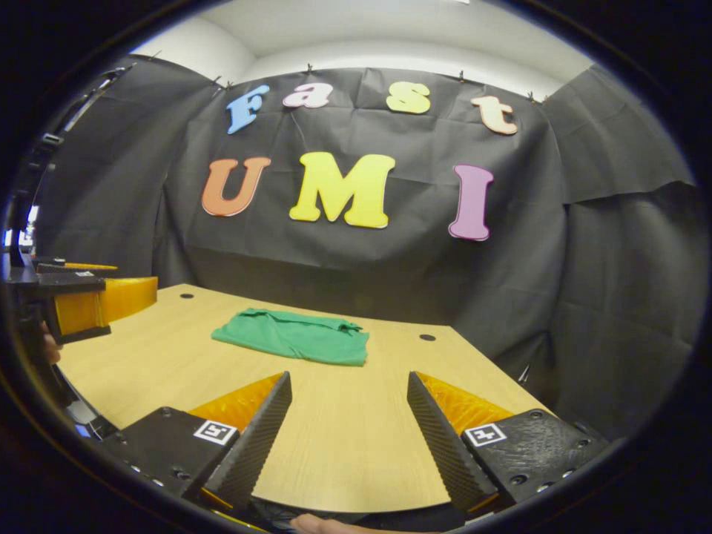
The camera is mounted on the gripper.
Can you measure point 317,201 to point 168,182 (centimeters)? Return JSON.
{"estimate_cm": 82.6}
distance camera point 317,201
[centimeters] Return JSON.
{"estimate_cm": 84.3}
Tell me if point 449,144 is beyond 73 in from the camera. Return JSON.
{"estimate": false}
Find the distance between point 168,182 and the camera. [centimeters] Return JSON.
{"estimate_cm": 84.0}
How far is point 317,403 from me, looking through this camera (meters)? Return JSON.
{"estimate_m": 0.335}
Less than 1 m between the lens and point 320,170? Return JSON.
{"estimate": true}
